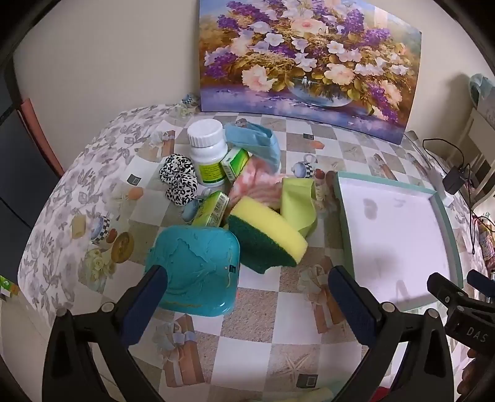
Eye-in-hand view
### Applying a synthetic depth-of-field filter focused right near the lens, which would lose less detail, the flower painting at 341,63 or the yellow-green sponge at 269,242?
The yellow-green sponge

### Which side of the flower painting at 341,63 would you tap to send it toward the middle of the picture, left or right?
Right

